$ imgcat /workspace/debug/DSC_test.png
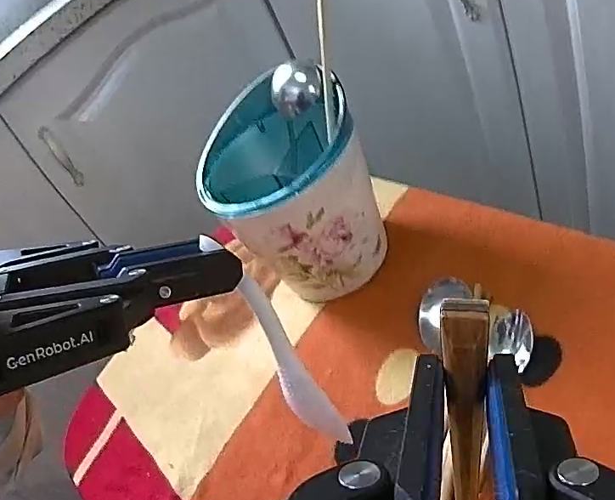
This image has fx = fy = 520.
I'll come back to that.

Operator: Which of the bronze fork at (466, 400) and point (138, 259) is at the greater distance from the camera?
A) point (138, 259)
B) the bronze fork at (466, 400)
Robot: A
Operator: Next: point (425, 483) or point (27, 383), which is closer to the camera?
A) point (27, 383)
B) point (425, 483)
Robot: B
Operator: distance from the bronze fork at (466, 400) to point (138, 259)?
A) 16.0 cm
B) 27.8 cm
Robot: A
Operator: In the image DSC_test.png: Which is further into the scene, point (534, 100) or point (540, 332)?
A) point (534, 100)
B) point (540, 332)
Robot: A
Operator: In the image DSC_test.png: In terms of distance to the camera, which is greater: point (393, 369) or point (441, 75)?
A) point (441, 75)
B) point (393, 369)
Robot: A
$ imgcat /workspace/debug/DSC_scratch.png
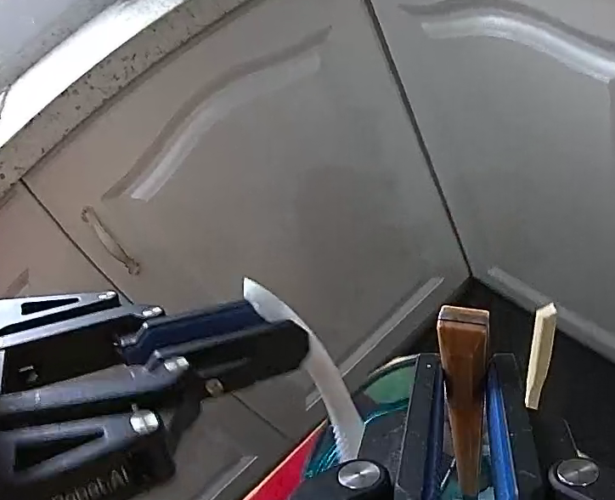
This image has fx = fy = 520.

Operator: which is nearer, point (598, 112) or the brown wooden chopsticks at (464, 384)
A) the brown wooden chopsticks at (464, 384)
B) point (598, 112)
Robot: A
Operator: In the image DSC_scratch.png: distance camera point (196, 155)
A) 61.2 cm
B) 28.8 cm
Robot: A
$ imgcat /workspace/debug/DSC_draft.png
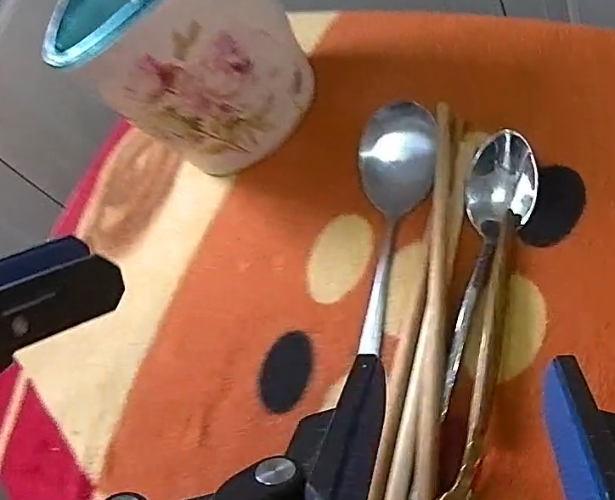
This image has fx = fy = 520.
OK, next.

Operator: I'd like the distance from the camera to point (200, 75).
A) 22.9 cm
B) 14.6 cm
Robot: A
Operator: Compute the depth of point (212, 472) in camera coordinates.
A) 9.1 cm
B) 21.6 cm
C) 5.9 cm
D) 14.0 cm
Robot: B
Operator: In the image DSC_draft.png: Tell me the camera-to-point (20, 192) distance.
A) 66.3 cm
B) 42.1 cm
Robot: A
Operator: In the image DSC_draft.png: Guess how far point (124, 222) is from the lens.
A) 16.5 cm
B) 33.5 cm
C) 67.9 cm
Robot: B
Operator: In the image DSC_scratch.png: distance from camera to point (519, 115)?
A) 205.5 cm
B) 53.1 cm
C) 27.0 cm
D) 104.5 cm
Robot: B
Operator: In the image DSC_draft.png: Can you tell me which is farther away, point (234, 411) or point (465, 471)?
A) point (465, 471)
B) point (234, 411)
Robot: B
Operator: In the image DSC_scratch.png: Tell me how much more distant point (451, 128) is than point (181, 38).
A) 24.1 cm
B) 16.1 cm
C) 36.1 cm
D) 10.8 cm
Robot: B
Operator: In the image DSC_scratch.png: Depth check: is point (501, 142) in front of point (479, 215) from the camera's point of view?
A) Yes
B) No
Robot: A
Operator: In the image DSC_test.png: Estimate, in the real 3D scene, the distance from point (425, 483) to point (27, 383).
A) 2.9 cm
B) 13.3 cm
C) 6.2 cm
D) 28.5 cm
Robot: B
